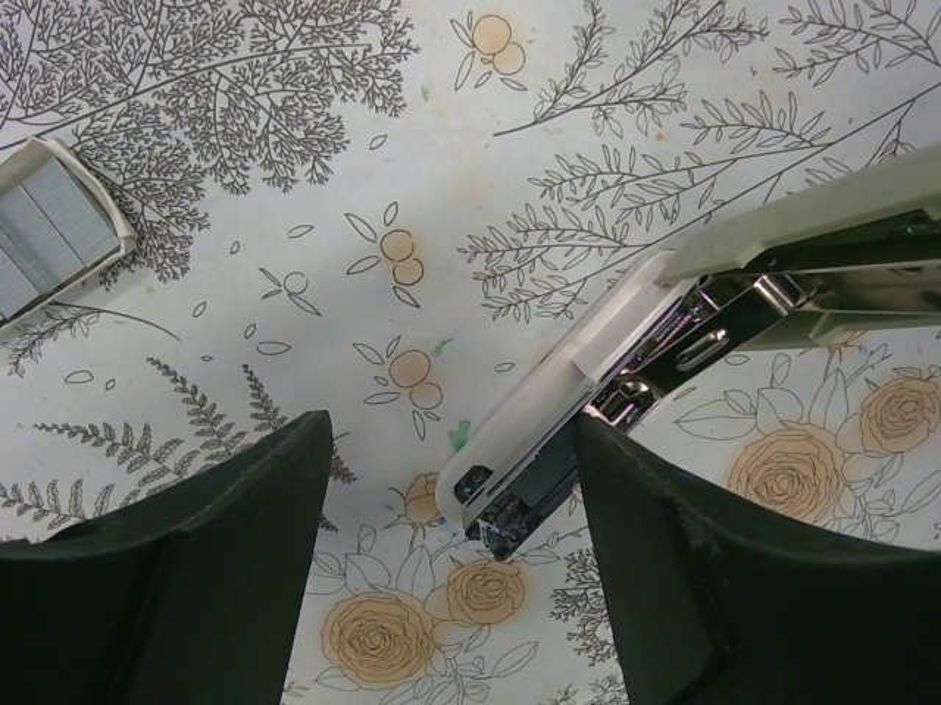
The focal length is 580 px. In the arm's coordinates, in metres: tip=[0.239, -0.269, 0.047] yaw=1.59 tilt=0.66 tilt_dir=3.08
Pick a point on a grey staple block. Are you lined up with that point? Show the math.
Grey staple block: at (53, 190)
Going straight down, the gripper lands at: (449, 397)
Offset right in the picture ≈ -0.106 m
Offset up in the picture ≈ 0.060 m
Picture right, in the arm's axes = (cos(yaw), sin(yaw)) = (cos(1.59), sin(1.59)) = (-0.019, 1.000)
Picture up, in the arm's axes = (-sin(yaw), cos(yaw)) = (-1.000, -0.019)
Move = offset right × picture right + offset up × picture up = -0.106 × (-0.019, 1.000) + 0.060 × (-1.000, -0.019) = (-0.058, -0.107) m
Target = tip + move = (0.239, -0.269) + (-0.058, -0.107) = (0.181, -0.376) m
Length of the move = √((-0.058)² + (-0.107)²) = 0.122 m
Lined up (within 0.02 m)? 0.122 ≥ 0.02, so no
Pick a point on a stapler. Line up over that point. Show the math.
Stapler: at (838, 257)
Going straight down, the gripper lands at: (449, 397)
Offset right in the picture ≈ 0.068 m
Offset up in the picture ≈ 0.045 m
Picture right, in the arm's axes = (cos(yaw), sin(yaw)) = (cos(1.59), sin(1.59)) = (-0.019, 1.000)
Picture up, in the arm's axes = (-sin(yaw), cos(yaw)) = (-1.000, -0.019)
Move = offset right × picture right + offset up × picture up = 0.068 × (-0.019, 1.000) + 0.045 × (-1.000, -0.019) = (-0.046, 0.067) m
Target = tip + move = (0.239, -0.269) + (-0.046, 0.067) = (0.193, -0.202) m
Length of the move = √((-0.046)² + 0.067²) = 0.081 m
Already lined up (within 0.02 m)? 0.081 ≥ 0.02, so no
